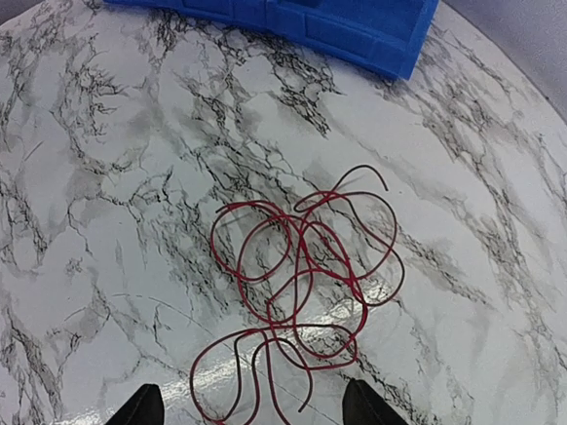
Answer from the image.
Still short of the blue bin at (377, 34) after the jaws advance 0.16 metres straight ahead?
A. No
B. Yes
B. Yes
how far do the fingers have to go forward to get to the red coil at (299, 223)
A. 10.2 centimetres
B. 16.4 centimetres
B. 16.4 centimetres
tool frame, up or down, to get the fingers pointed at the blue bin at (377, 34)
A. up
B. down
A. up
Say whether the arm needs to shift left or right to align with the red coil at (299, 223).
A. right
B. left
A. right
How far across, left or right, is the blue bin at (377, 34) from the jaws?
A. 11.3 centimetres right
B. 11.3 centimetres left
A. 11.3 centimetres right
